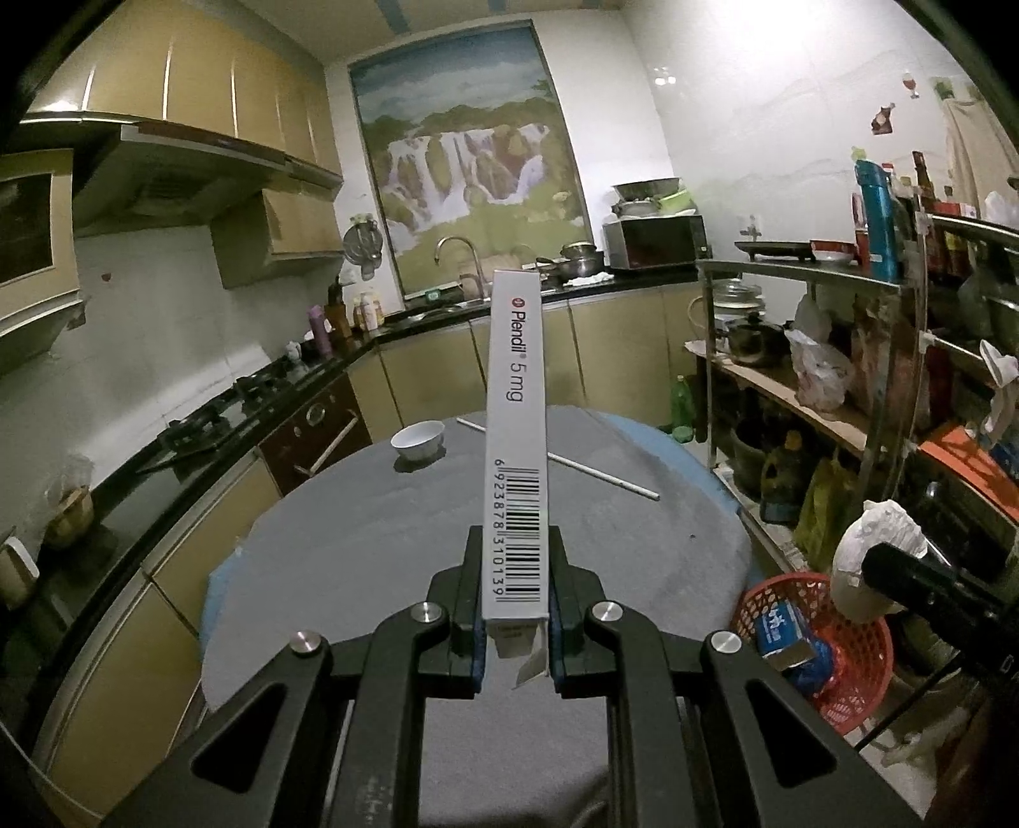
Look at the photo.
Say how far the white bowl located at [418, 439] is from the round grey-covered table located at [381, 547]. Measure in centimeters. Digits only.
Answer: 30.4
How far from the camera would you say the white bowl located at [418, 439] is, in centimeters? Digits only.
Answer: 83.2
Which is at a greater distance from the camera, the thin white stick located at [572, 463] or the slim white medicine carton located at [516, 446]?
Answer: thin white stick
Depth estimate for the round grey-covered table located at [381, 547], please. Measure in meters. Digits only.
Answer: 0.579
